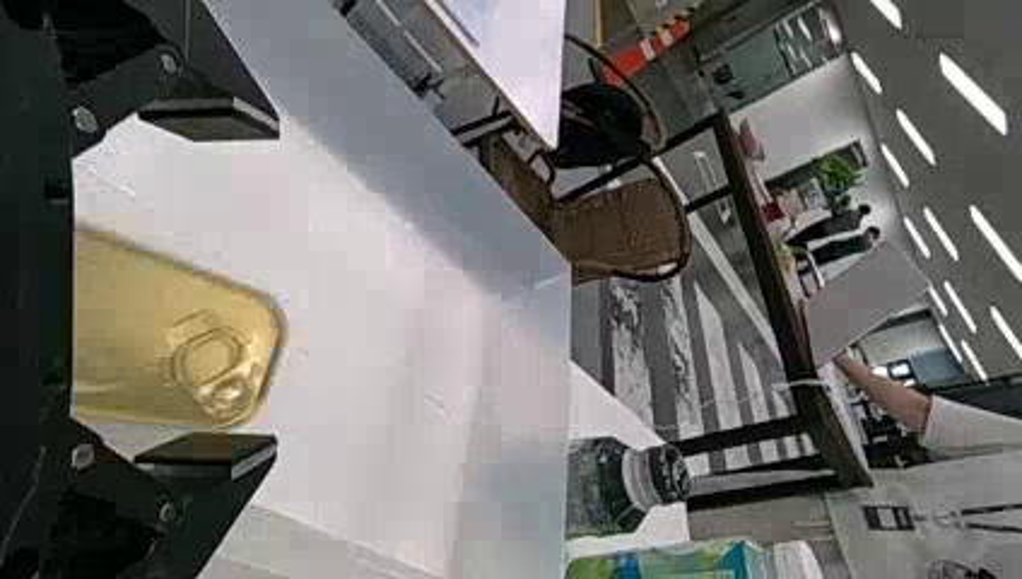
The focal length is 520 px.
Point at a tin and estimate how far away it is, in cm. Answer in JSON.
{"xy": [181, 336], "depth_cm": 23.5}
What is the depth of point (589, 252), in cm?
157.8
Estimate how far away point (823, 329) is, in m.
1.216
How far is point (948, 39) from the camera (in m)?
4.740
